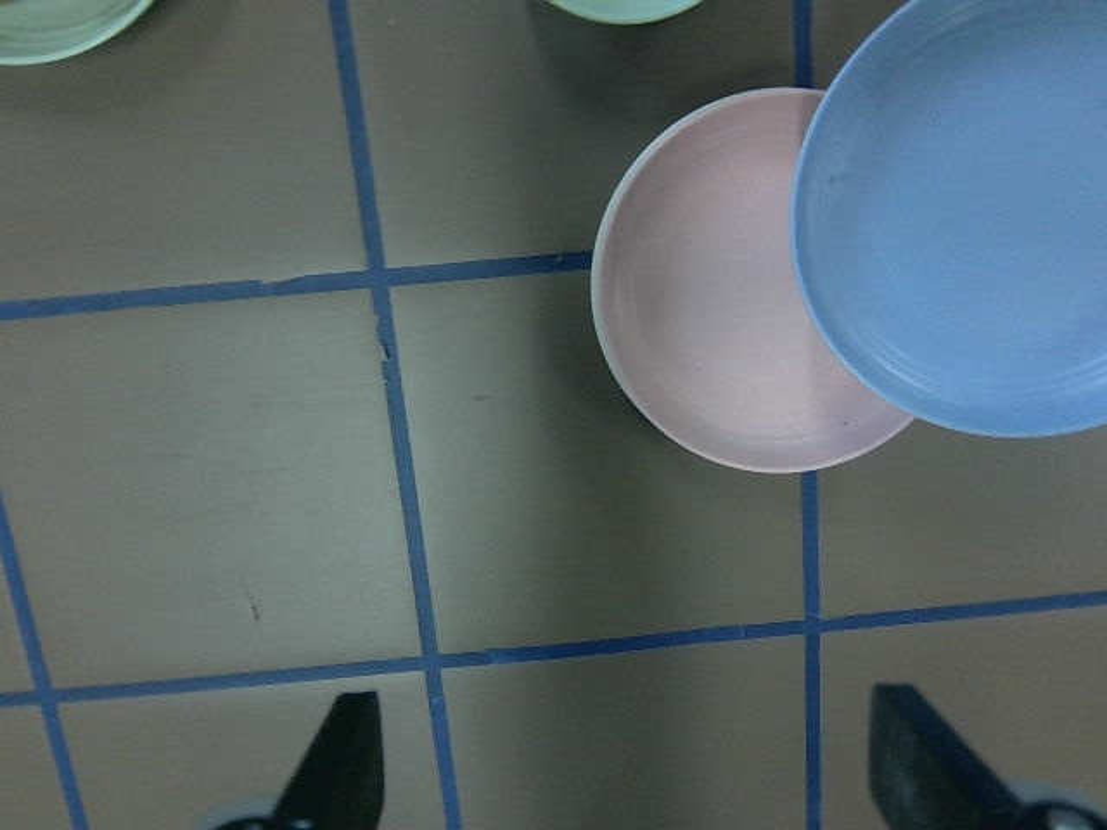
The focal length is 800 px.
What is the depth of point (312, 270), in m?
0.446
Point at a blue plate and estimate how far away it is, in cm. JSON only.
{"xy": [952, 199], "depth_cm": 38.7}
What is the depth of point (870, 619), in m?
0.510
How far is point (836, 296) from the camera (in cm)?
39.9
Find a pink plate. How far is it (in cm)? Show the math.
Pixel: (713, 344)
Endpoints: (683, 120), (780, 470)
Size in pixels = √((780 - 683)² + (470 - 120)²) = 363 px
True size ≈ 19.9 cm
Distance from the camera = focal length · true size / size in pixels = 800 · 19.9 / 363 = 43.9 cm
